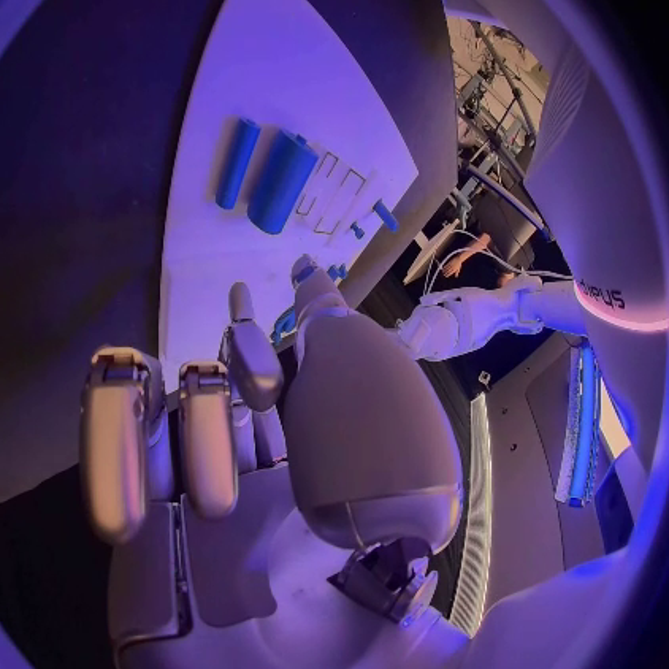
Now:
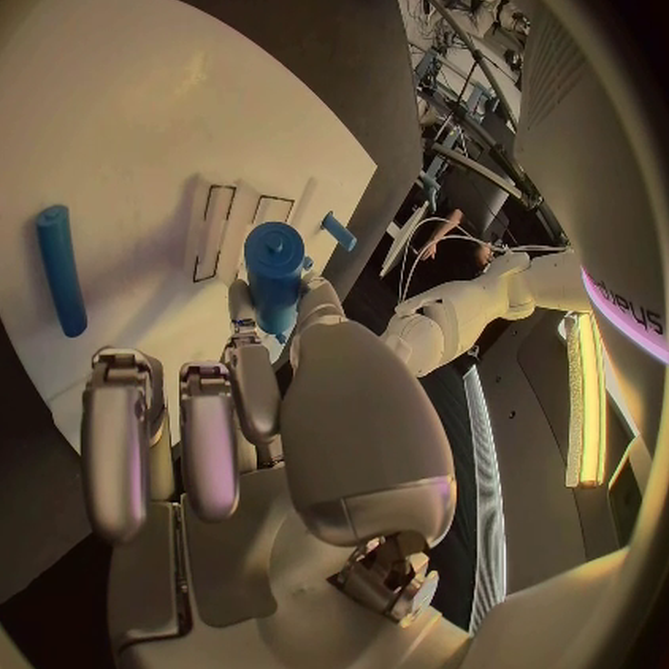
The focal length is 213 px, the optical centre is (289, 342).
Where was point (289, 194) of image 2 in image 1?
[364, 174]
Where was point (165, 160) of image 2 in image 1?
[306, 126]
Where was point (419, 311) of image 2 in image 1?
[440, 304]
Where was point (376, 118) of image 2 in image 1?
[424, 135]
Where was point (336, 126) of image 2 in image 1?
[397, 136]
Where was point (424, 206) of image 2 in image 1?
[454, 223]
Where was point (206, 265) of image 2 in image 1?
[306, 204]
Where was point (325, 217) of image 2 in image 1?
[376, 202]
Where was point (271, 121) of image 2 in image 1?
[362, 124]
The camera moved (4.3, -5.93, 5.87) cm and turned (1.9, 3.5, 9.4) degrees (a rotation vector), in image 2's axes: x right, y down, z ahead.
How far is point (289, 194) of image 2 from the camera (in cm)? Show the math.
Match in image 1: (364, 174)
Lens distortion: too large to triangulate
Depth by eye: about 16.5 cm
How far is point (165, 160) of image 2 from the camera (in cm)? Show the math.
Match in image 1: (306, 126)
Lens distortion: too large to triangulate
Depth by eye: about 7.8 cm
